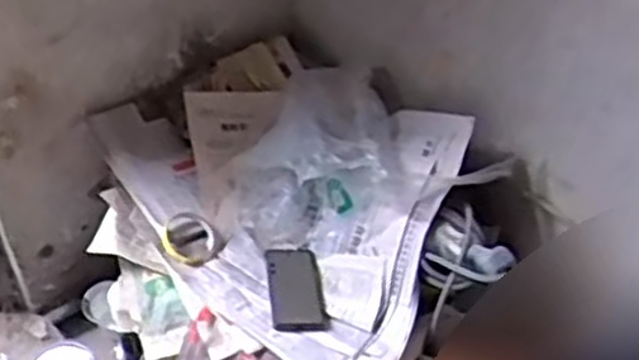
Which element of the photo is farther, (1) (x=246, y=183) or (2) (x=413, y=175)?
(1) (x=246, y=183)

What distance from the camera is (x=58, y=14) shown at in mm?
1344

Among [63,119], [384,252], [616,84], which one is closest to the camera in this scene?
[616,84]

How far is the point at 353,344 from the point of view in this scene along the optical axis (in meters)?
1.254

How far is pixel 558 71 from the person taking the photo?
123.0 centimetres

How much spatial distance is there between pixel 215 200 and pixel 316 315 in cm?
29.8

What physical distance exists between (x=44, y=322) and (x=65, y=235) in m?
0.204

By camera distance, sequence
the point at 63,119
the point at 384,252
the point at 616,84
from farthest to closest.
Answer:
the point at 63,119 → the point at 384,252 → the point at 616,84

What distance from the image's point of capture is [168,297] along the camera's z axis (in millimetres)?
1289

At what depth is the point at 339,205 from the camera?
1.398m

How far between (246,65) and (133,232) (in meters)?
0.407

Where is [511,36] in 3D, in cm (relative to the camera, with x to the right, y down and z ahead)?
(29.0, -21.8, 134.2)

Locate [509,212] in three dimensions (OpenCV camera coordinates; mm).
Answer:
(305, 53, 1419)

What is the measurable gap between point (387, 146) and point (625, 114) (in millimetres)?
343

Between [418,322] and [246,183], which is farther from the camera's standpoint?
[246,183]

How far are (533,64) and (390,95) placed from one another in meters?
0.380

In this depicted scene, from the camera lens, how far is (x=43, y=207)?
1.578 meters

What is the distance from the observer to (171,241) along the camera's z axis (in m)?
1.375

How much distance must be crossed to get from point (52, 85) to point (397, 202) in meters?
0.603

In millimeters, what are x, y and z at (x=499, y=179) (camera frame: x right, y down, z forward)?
(279, 0, 1374)

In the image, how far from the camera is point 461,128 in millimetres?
1348

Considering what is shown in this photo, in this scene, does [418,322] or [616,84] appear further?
[418,322]

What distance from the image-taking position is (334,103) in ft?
5.128
